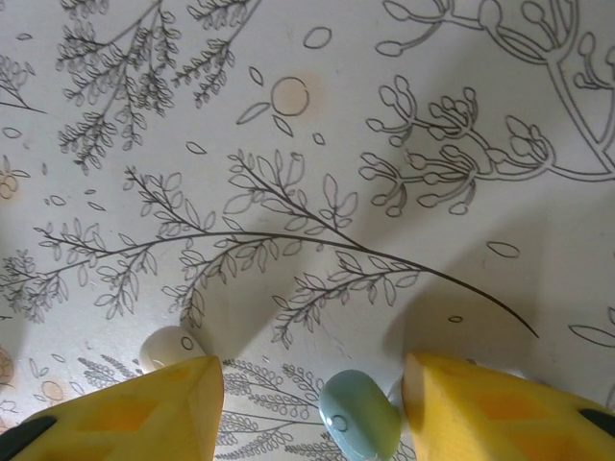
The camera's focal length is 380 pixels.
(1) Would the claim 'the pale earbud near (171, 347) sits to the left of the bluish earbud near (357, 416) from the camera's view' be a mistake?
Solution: no
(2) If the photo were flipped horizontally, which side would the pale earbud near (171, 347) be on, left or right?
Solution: right
